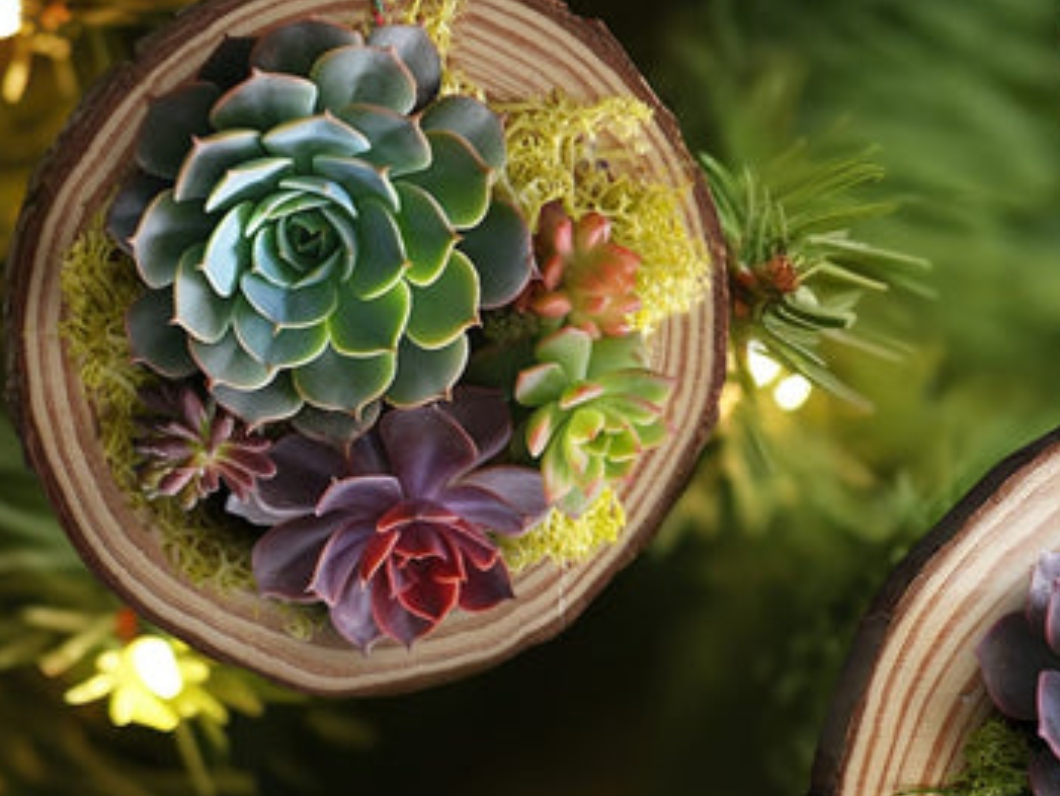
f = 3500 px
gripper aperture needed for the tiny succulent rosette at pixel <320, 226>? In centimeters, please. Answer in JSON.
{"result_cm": 4.8}
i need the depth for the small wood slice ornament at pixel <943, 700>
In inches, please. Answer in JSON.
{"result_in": 17.0}
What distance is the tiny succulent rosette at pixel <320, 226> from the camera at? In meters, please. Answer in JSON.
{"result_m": 0.419}
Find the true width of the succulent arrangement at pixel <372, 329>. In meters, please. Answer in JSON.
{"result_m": 0.074}
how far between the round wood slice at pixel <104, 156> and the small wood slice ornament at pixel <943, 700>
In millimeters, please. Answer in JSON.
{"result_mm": 121}
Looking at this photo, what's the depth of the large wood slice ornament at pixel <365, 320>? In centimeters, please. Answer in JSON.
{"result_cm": 42.0}
